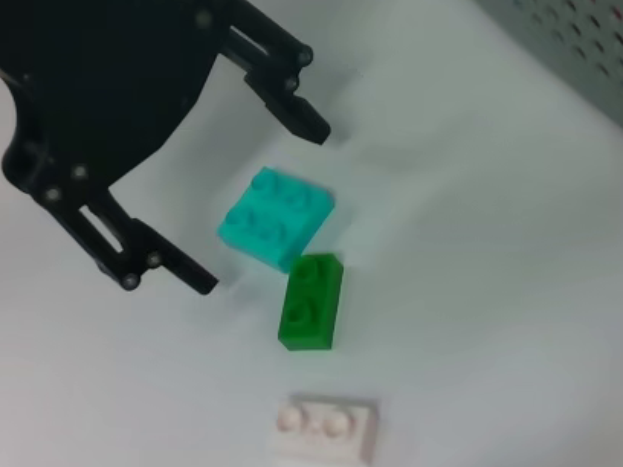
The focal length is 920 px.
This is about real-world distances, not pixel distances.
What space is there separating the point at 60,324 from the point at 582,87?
8.19 inches

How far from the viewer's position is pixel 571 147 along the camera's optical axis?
303mm

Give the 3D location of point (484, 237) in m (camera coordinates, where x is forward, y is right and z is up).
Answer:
(0.299, 0.056, -0.001)

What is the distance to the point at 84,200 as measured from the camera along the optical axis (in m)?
0.26

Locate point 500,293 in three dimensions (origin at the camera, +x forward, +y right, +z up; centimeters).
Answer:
(28.7, 5.9, -1.9)

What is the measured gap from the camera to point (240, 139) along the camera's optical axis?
367 millimetres

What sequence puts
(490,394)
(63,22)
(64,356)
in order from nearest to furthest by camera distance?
(63,22) → (490,394) → (64,356)

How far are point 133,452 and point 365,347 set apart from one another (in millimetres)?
86

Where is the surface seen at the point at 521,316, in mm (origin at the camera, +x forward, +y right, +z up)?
(280, 64, -25)

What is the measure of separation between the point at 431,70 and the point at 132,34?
0.453ft

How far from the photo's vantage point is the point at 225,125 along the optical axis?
1.228 feet

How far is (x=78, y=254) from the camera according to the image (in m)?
0.37

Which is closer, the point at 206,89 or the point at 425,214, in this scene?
the point at 425,214

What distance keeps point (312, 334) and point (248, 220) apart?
5.6cm

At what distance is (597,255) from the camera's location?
11.03 inches

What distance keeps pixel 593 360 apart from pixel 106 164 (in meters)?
0.15

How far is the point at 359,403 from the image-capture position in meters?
0.29

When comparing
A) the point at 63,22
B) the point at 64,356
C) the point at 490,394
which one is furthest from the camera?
the point at 64,356

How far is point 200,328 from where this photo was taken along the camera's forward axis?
1.073 ft

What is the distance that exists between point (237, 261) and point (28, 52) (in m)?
0.13

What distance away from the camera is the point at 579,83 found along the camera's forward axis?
29.6cm

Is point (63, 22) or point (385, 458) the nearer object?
point (63, 22)

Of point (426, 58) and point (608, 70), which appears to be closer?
point (608, 70)
